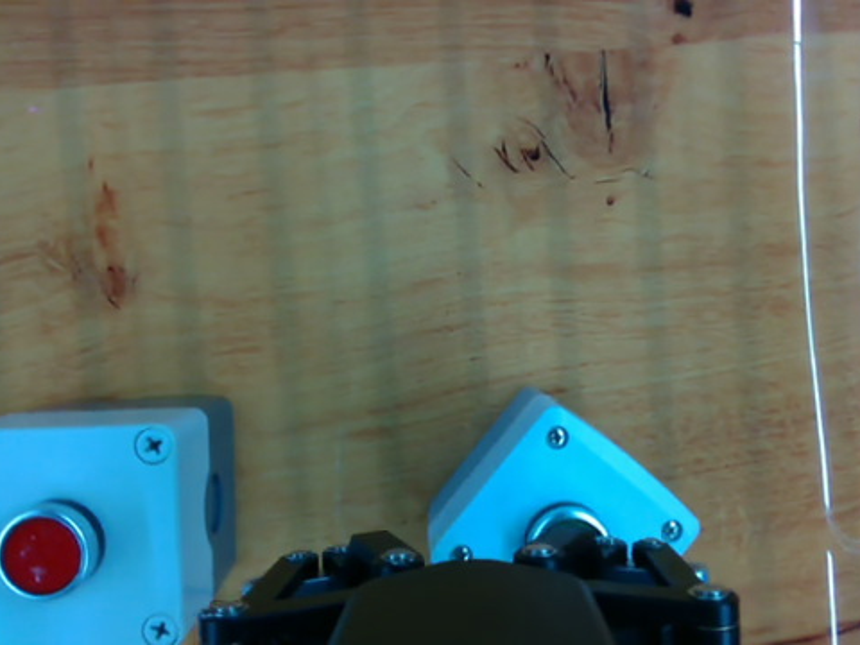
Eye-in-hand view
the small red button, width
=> ~2.4 cm
